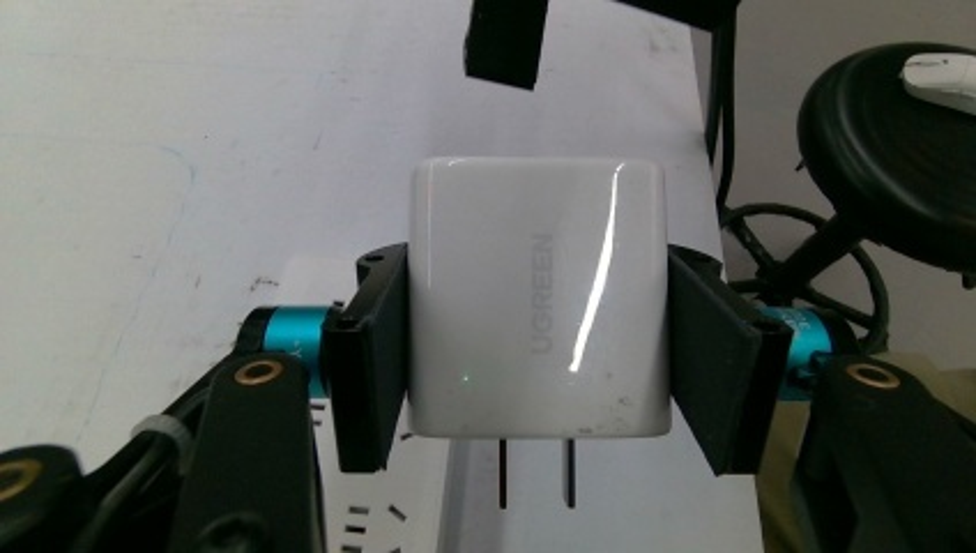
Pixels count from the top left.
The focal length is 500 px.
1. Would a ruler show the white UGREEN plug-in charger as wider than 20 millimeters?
yes
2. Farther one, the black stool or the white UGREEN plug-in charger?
The black stool is further away.
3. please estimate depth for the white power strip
Depth: 183 millimeters.
